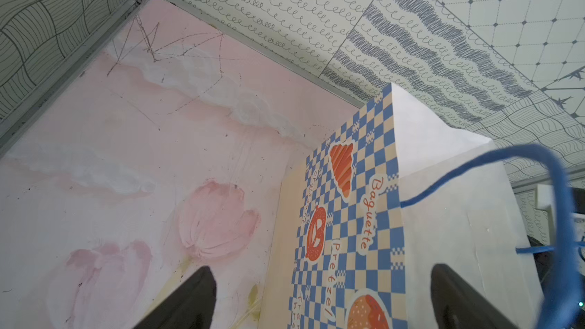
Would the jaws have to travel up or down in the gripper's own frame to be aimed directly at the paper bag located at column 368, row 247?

Down.

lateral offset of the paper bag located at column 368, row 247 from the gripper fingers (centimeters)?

Right: 3.4 cm.

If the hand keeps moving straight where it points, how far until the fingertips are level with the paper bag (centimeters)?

6.2 cm.

